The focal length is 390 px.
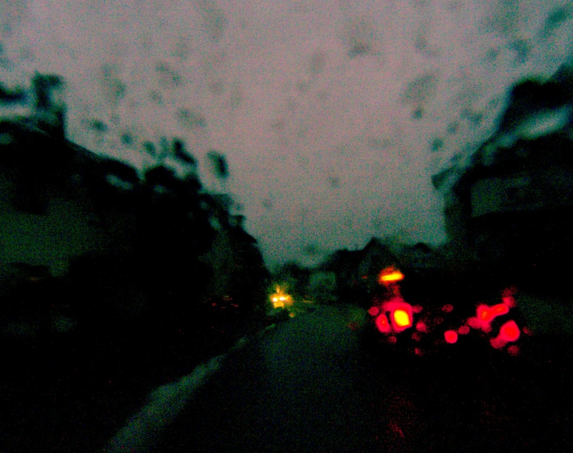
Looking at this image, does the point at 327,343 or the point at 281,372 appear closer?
the point at 281,372

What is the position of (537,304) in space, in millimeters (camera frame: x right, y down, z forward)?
(7350, 2348, 11803)

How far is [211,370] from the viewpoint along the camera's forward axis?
326 inches

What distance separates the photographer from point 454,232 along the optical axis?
87.4 feet

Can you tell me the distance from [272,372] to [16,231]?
7.87 m

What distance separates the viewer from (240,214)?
49.0 m

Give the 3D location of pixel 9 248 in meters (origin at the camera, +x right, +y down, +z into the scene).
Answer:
(-7.32, 0.56, 9.83)

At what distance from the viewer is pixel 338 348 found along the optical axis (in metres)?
12.0

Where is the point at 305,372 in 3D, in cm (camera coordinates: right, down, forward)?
(43, 326, 833)

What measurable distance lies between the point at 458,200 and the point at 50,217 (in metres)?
23.6

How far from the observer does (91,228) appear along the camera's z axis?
1367 cm

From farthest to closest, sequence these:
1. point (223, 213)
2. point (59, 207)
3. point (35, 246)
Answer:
point (223, 213) → point (59, 207) → point (35, 246)

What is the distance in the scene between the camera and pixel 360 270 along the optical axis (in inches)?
2289

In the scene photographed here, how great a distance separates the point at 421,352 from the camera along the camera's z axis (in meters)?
6.49

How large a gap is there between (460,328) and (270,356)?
18.9ft

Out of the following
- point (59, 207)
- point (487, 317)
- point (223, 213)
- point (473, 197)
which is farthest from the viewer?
point (223, 213)

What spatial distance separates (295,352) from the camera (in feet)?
38.5

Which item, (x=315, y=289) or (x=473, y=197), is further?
(x=315, y=289)

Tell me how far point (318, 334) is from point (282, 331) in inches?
83.9

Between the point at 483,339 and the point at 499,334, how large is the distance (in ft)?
0.85

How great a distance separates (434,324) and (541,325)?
7.13 metres

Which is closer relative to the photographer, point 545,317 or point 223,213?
point 545,317

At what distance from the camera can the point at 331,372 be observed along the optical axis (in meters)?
8.29
